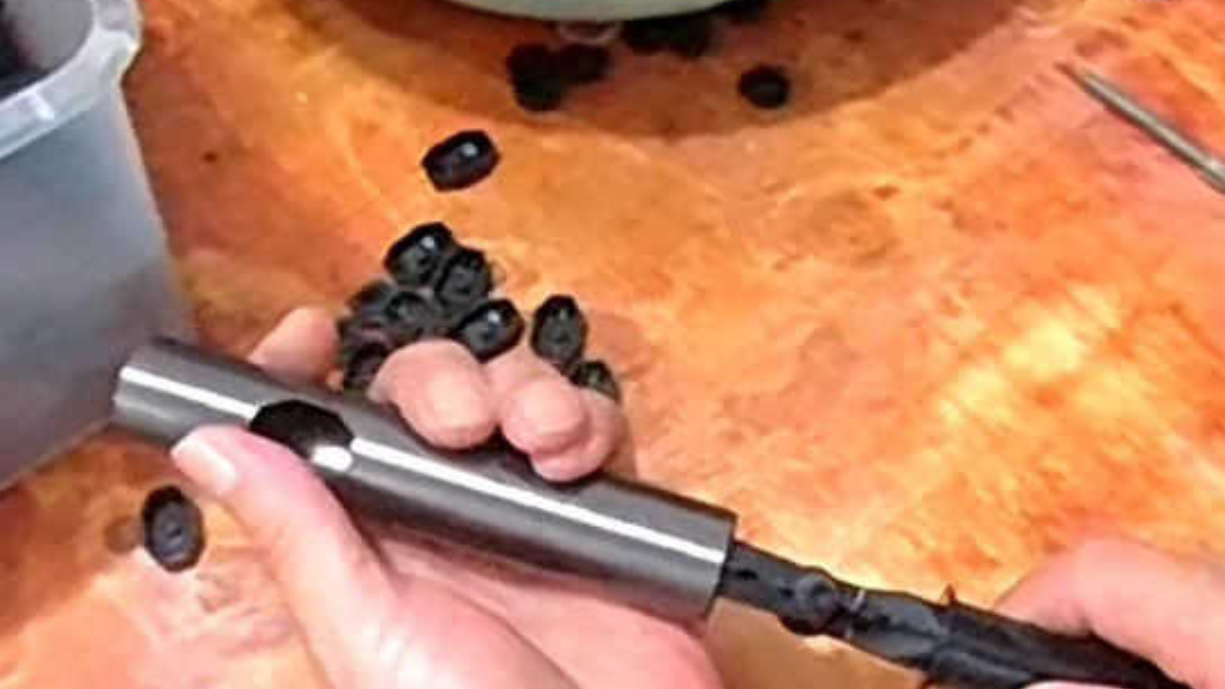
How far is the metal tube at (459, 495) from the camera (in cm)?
35.1
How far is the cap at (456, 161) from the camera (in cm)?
48.6
